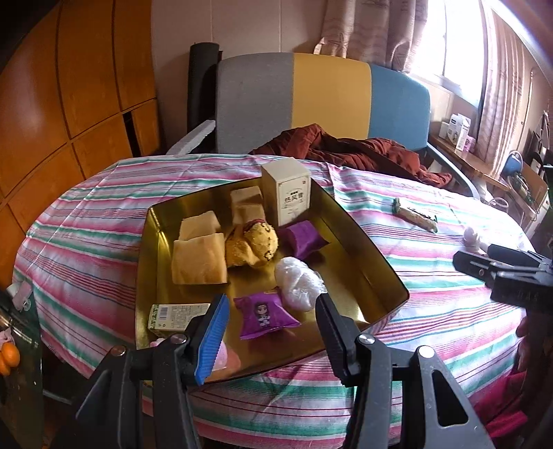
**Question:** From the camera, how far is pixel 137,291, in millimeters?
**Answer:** Around 193 mm

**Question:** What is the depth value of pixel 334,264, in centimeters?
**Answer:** Around 28.7 cm

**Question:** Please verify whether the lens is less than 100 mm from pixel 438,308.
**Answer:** Nope

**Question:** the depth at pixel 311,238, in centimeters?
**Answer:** Around 28.0 cm

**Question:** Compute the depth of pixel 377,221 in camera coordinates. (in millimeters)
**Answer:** Around 350 mm

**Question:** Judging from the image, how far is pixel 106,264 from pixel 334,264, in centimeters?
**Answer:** Around 37.1 cm

